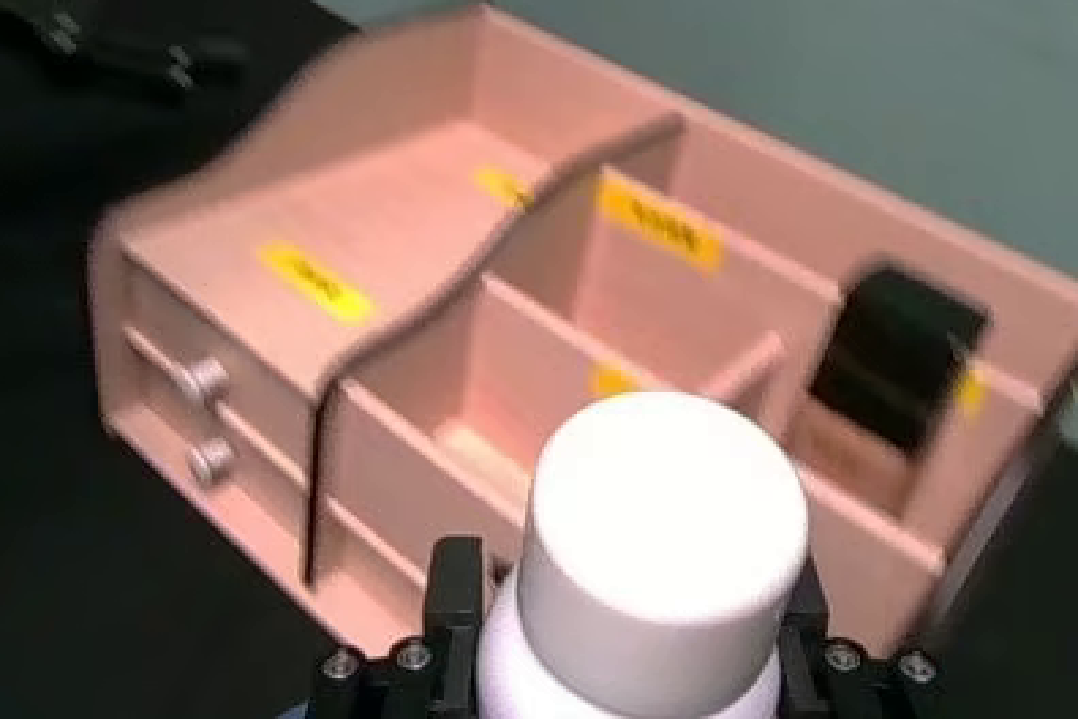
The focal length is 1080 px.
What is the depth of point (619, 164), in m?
0.377
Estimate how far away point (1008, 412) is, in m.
0.303
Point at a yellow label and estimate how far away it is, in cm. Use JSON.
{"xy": [665, 224], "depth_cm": 36.2}
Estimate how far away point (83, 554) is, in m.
0.350
